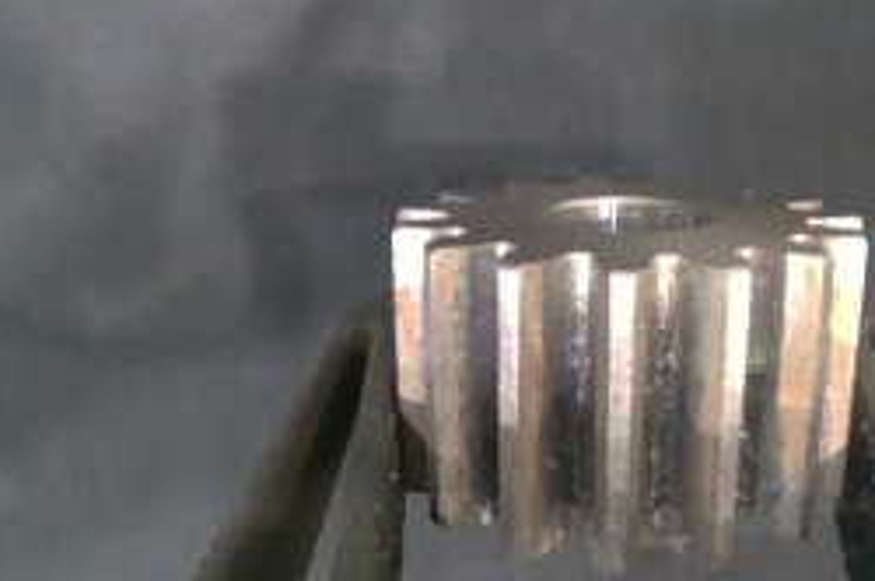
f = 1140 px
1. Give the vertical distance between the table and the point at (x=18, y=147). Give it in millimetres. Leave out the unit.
0
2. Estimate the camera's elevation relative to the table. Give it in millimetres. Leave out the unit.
137
